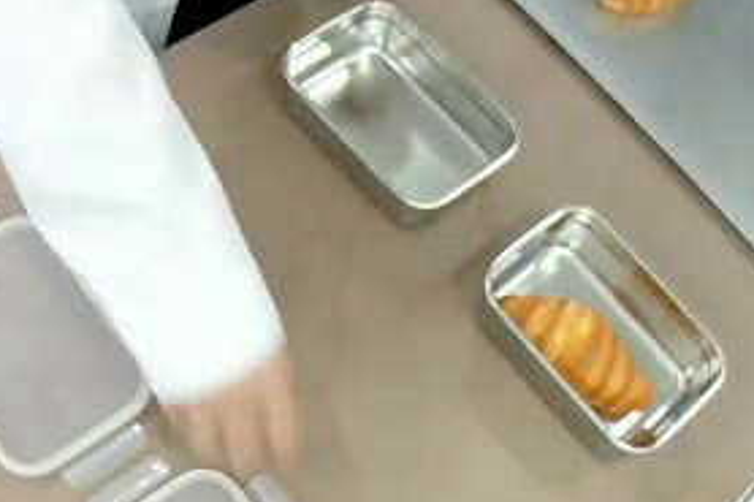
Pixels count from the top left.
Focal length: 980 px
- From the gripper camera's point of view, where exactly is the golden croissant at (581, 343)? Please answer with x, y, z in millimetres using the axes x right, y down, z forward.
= (156, 41, 729)
